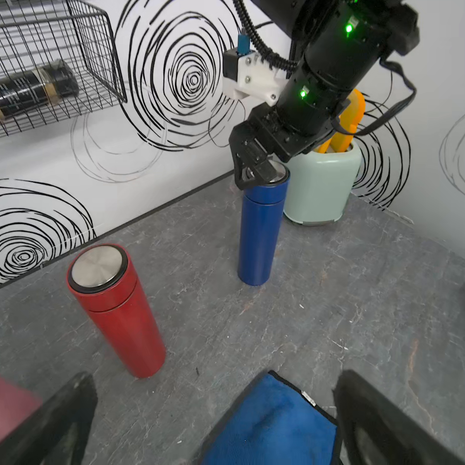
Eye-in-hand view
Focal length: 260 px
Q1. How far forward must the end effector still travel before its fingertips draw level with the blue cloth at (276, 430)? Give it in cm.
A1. 12.2 cm.

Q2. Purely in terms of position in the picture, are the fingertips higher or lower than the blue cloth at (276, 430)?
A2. Higher.

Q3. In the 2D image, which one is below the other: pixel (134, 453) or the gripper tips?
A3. Pixel (134, 453).

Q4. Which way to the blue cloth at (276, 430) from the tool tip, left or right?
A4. Right.

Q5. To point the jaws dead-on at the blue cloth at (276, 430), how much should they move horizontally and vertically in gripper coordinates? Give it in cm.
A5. Right 7.7 cm, down 25.8 cm.

